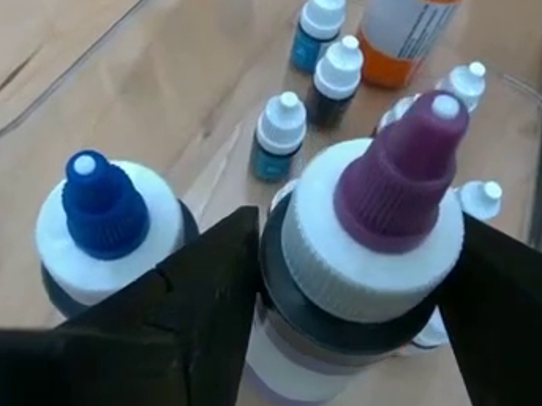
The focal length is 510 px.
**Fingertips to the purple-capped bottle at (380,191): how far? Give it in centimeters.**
roughly 4.3 centimeters

